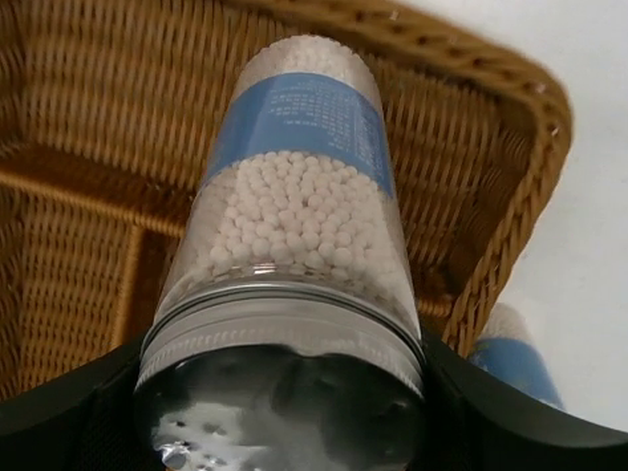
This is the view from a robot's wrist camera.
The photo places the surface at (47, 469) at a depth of 6.9 cm.
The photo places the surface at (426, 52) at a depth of 22.3 cm.
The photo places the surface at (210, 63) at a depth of 28.2 cm.
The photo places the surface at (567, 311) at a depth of 33.2 cm.
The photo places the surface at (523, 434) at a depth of 6.4 cm.
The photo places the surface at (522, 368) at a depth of 27.6 cm.
